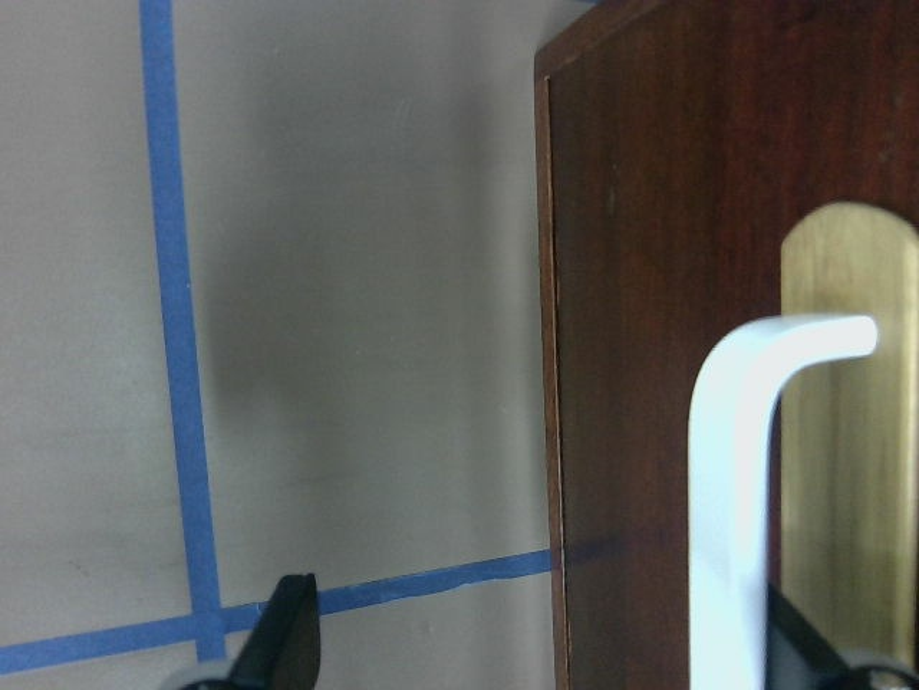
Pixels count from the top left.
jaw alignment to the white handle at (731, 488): 38 millimeters right, 35 millimeters up
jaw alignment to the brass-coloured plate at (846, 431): 64 millimeters right, 44 millimeters up
